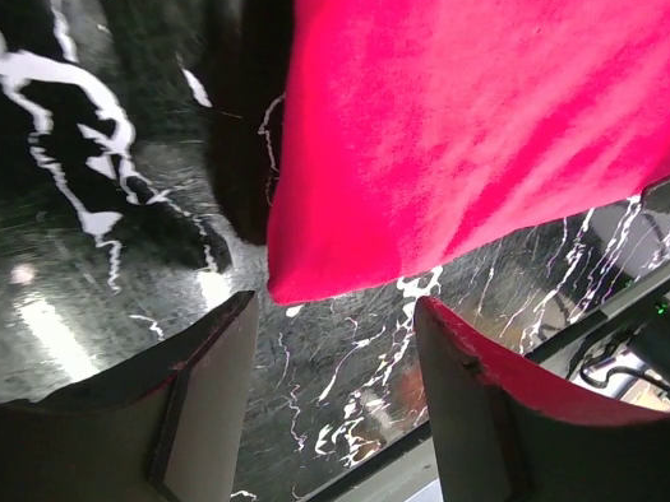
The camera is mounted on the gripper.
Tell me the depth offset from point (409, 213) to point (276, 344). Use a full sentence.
Point (276, 344) sits deeper in the scene than point (409, 213), by 5.0 cm.
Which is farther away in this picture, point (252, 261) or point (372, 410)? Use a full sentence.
When point (252, 261) and point (372, 410) are compared by camera distance, the farther is point (372, 410).
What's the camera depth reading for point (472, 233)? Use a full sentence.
Point (472, 233) is at a depth of 16.9 cm.
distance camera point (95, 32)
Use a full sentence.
In this image, the depth of point (95, 32) is roughly 9.3 cm.
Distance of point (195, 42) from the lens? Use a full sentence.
From where the picture was taken, point (195, 42) is about 10.4 cm away.
